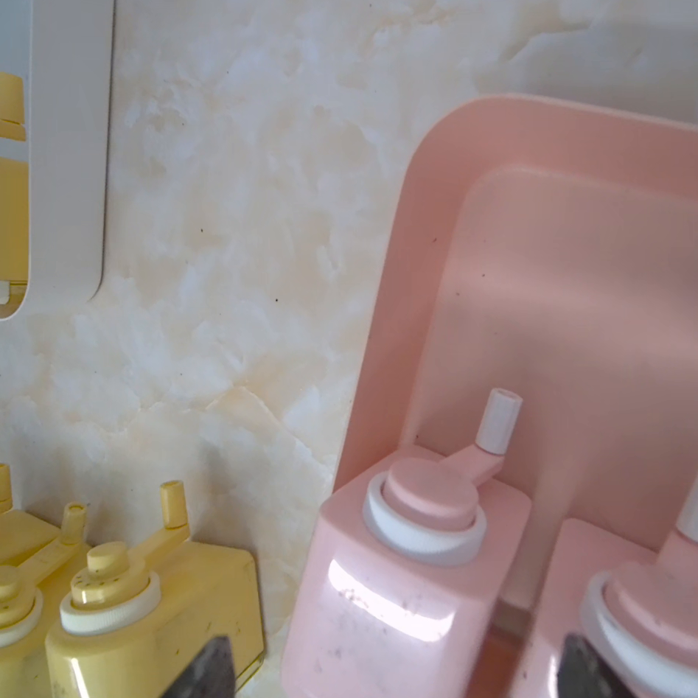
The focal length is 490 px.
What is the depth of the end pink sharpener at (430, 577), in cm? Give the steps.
True size ≈ 5.1 cm
Edge pixels: (313, 536), (496, 601)
Size in the image = √((496 - 313)² + (601 - 536)²) = 194 px
Distance = focal length · true size / size in the image = 490 · 5.1 / 194 = 12.9 cm
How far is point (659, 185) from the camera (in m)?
0.15
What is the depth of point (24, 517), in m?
0.31
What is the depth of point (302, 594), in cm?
14.2
